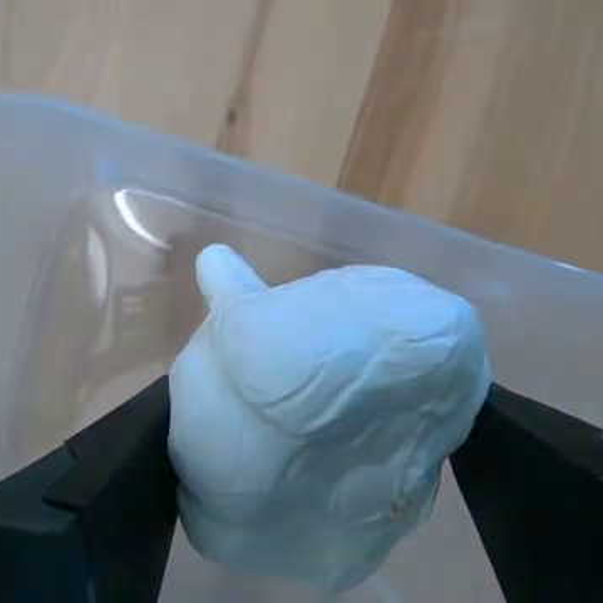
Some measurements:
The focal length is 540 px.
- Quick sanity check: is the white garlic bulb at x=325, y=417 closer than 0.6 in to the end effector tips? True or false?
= false
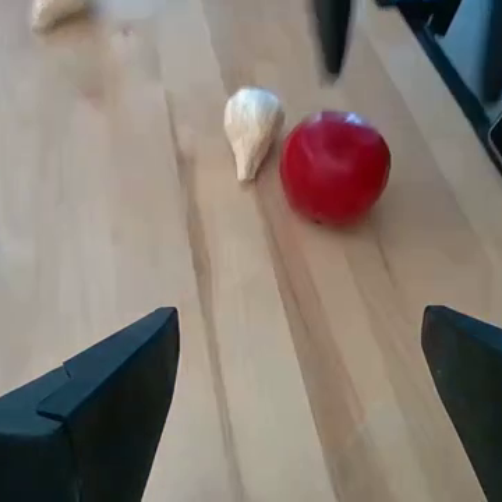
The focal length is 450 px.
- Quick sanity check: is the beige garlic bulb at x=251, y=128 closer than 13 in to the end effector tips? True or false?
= true
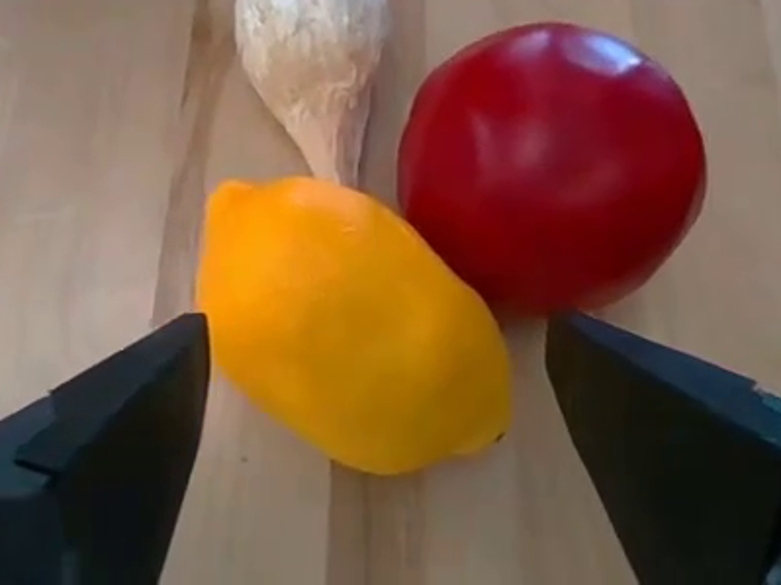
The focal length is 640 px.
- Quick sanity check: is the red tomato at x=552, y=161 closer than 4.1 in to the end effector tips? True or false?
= true
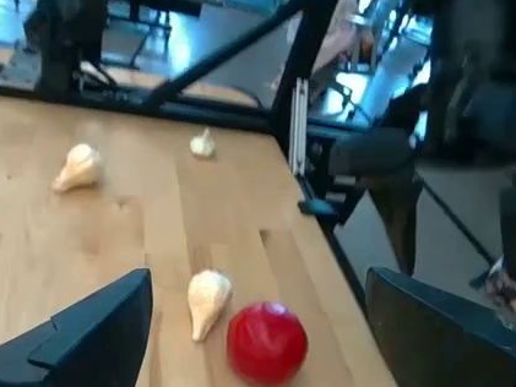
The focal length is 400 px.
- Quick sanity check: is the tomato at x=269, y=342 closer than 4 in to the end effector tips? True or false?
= false
